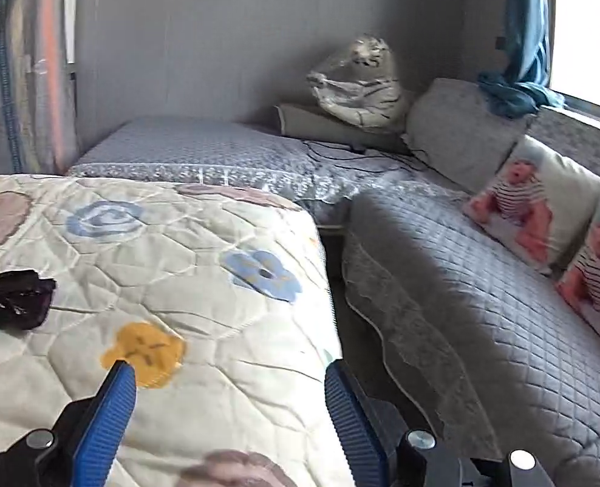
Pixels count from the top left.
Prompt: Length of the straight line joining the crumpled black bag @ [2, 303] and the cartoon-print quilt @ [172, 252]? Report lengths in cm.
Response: roughly 18.5 centimeters

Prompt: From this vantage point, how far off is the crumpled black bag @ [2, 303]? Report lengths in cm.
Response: Maybe 23.9 centimeters.

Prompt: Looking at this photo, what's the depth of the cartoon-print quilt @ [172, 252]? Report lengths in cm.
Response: The camera is 37.8 centimeters from the cartoon-print quilt @ [172, 252].

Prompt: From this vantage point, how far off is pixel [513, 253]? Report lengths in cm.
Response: Close to 93.9 centimeters.

